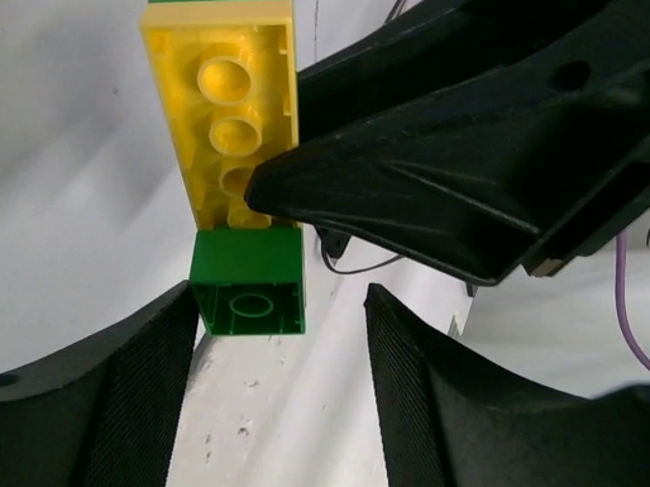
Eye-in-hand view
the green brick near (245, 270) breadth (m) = 0.029
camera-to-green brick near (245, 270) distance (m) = 0.132
